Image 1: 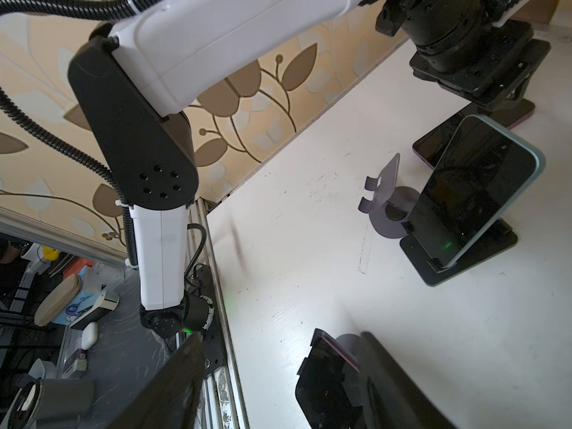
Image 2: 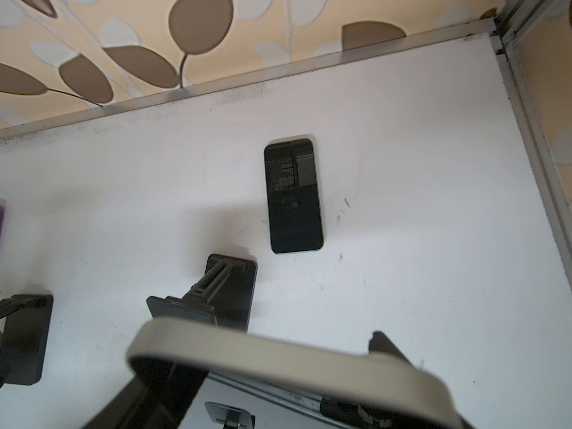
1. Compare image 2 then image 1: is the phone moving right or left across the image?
Right
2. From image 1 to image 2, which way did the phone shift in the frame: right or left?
Left
